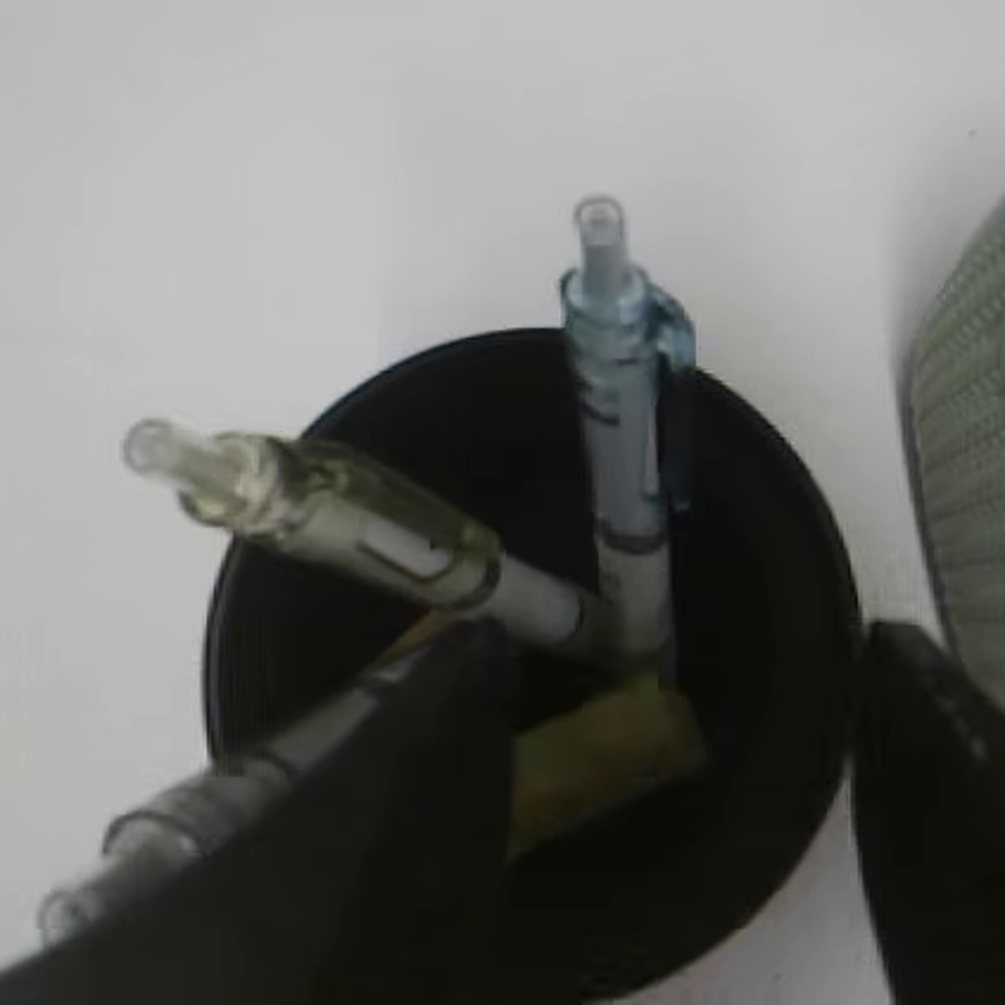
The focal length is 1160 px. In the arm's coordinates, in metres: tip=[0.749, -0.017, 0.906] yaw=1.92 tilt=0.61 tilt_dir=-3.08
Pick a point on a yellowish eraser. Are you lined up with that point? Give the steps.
Yellowish eraser: at (599, 747)
Spot straight below the gripper: (590, 701)
Offset right in the picture ≈ 0.002 m
Offset up in the picture ≈ -0.007 m
Picture right, in the arm's axes = (cos(yaw), sin(yaw)) = (cos(1.92), sin(1.92)) = (-0.342, 0.940)
Picture up, in the arm's axes = (-sin(yaw), cos(yaw)) = (-0.940, -0.342)
Move = offset right · picture right + offset up · picture up = 0.002 · (-0.342, 0.940) + (-0.007) · (-0.940, -0.342) = (0.006, 0.004) m
Target = tip + move = (0.749, -0.017) + (0.006, 0.004) = (0.755, -0.013) m
Length of the move = √(0.006² + 0.004²) = 0.007 m
Lined up (within 0.02 m)? 0.007 < 0.02, so yes
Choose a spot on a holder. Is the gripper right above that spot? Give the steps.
Holder: at (830, 554)
Spot straight below the gripper: (590, 701)
Offset right in the picture ≈ 0.027 m
Offset up in the picture ≈ 0.021 m
Picture right, in the arm's axes = (cos(yaw), sin(yaw)) = (cos(1.92), sin(1.92)) = (-0.342, 0.940)
Picture up, in the arm's axes = (-sin(yaw), cos(yaw)) = (-0.940, -0.342)
Move = offset right · picture right + offset up · picture up = 0.027 · (-0.342, 0.940) + 0.021 · (-0.940, -0.342) = (-0.029, 0.018) m
Target = tip + move = (0.749, -0.017) + (-0.029, 0.018) = (0.720, 0.001) m
Length of the move = √((-0.029)² + 0.018²) = 0.034 m
Lined up (within 0.02 m)? 0.034 ≥ 0.02, so no
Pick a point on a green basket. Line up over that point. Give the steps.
Green basket: at (991, 462)
Spot straight below the gripper: (590, 701)
Offset right in the picture ≈ 0.070 m
Offset up in the picture ≈ 0.040 m
Picture right, in the arm's axes = (cos(yaw), sin(yaw)) = (cos(1.92), sin(1.92)) = (-0.342, 0.940)
Picture up, in the arm's axes = (-sin(yaw), cos(yaw)) = (-0.940, -0.342)
Move = offset right · picture right + offset up · picture up = 0.070 · (-0.342, 0.940) + 0.040 · (-0.940, -0.342) = (-0.062, 0.052) m
Target = tip + move = (0.749, -0.017) + (-0.062, 0.052) = (0.687, 0.035) m
Length of the move = √((-0.062)² + 0.052²) = 0.081 m
Already lined up (within 0.02 m)? 0.081 ≥ 0.02, so no
